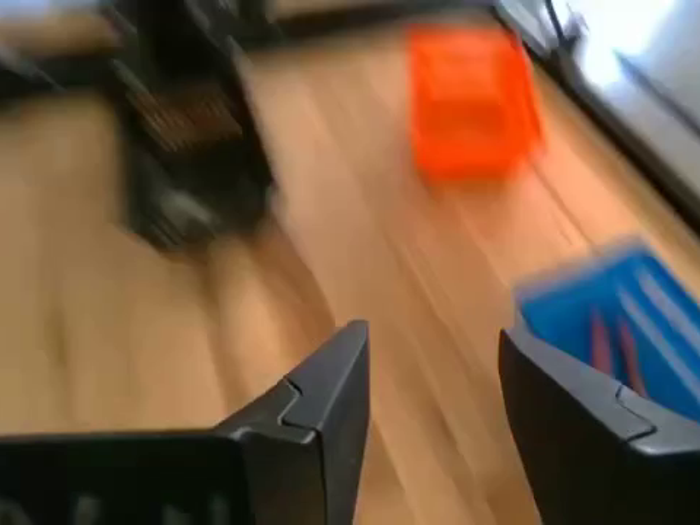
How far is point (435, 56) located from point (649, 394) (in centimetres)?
35.7

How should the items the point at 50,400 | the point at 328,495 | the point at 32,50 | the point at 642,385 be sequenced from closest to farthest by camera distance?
the point at 328,495
the point at 642,385
the point at 50,400
the point at 32,50

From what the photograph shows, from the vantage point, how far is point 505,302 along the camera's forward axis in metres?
0.356

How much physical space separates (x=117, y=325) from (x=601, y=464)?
360 millimetres

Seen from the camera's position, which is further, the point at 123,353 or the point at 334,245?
the point at 334,245

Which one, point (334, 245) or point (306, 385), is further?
point (334, 245)

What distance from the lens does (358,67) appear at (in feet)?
1.710

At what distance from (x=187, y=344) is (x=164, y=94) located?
0.821 ft

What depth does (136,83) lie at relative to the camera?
0.473 metres

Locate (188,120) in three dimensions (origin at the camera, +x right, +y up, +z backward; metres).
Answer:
(-0.146, 0.130, -0.451)

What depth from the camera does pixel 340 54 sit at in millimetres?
535

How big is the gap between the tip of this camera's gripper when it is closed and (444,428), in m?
0.224

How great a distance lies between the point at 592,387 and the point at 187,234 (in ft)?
1.113

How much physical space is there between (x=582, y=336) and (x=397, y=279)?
146 mm

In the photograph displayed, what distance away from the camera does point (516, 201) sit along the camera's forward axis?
41.1cm

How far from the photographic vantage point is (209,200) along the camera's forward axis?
40.7 centimetres

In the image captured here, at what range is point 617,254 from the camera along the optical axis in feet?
1.043

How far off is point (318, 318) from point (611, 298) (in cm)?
22.3

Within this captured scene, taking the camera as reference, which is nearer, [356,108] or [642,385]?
[642,385]

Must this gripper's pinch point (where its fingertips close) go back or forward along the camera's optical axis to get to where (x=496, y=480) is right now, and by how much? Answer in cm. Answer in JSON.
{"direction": "forward", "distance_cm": 18.1}

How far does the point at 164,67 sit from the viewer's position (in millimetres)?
482

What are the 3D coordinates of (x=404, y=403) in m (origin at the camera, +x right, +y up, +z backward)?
(0.038, -0.095, -0.318)

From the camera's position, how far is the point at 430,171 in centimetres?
41.3

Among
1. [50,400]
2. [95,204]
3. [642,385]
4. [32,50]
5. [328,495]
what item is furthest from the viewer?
[32,50]

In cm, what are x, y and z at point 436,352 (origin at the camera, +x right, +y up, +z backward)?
(6.3, -6.5, -33.8)

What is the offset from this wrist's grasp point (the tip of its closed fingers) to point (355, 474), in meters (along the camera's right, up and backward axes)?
(-0.022, -0.020, 0.021)

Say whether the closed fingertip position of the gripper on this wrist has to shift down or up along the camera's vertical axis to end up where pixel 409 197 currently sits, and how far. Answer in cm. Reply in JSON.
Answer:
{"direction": "up", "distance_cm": 7.6}
